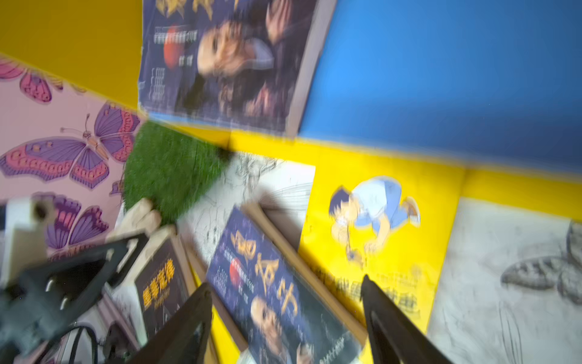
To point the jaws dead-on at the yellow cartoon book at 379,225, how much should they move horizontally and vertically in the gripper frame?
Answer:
10.1 cm to the right; 5.2 cm down
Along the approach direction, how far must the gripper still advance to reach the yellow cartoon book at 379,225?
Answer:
Roughly 10.9 cm
